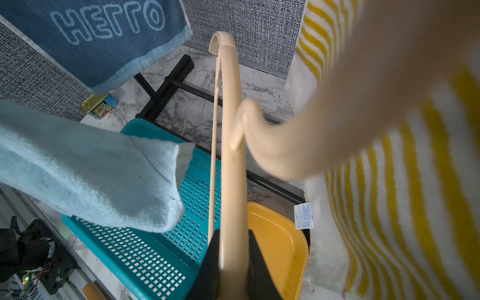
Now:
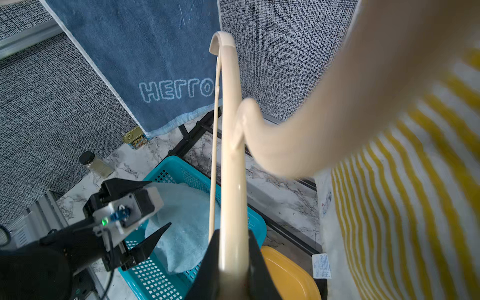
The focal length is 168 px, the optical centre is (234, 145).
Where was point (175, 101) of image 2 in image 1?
[115, 40]
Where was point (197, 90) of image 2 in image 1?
[141, 21]
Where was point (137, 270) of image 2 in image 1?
[112, 243]
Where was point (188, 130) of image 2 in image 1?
[155, 89]
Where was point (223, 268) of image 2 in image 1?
moved
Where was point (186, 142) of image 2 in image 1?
[154, 102]
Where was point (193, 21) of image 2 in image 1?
out of view
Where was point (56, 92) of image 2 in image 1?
out of view
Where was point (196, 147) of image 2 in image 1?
[168, 107]
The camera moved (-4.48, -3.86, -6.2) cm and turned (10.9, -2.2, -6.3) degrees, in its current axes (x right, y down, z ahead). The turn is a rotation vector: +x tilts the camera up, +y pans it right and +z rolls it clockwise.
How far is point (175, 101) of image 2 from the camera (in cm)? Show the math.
Same point in image 1: (115, 40)
Lens distortion: small, but non-square pixels can throw off triangulation
Depth ≈ 40.9 cm
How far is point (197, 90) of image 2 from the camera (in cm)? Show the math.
Same point in image 1: (141, 21)
Lens distortion: small, but non-square pixels can throw off triangulation
Depth ≈ 41.2 cm
